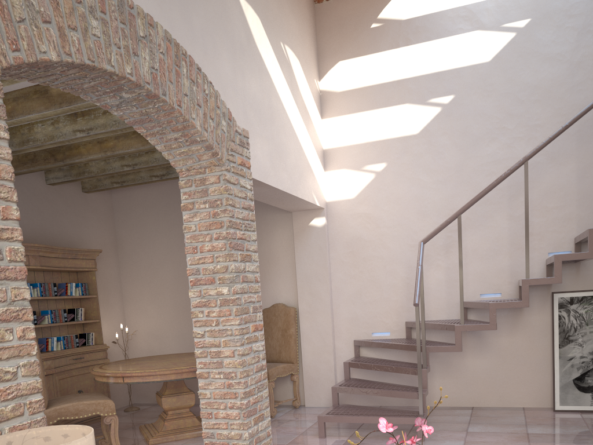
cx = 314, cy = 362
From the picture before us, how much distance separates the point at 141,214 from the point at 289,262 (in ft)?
6.98

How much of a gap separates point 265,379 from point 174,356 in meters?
1.83

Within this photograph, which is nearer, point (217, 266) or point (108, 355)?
point (217, 266)

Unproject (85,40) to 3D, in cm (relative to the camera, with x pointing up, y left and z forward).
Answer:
(151, 107, 247)

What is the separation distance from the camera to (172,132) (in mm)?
3427

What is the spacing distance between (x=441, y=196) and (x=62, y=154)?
3.76 meters

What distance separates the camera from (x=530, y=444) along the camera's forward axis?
4.19 m

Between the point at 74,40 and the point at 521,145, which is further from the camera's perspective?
the point at 521,145

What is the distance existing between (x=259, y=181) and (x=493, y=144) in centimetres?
252

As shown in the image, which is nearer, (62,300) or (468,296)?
(468,296)

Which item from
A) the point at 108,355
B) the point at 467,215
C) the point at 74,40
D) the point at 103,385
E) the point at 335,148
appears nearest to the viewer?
the point at 74,40

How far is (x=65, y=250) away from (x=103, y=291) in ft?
3.33

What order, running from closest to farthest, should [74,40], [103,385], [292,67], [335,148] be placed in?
[74,40], [292,67], [335,148], [103,385]

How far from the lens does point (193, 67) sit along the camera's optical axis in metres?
3.33

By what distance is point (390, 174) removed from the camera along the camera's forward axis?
18.3 ft

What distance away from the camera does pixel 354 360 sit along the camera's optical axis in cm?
564

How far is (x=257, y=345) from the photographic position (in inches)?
163

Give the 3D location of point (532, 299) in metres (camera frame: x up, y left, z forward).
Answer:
(0.63, -2.20, 5.29)

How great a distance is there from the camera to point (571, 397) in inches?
202

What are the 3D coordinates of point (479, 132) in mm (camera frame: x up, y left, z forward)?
(2294, -1647, 5241)

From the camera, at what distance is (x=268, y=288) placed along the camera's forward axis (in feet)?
20.5

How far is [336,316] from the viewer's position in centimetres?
600

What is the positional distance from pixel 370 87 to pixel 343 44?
0.55 metres
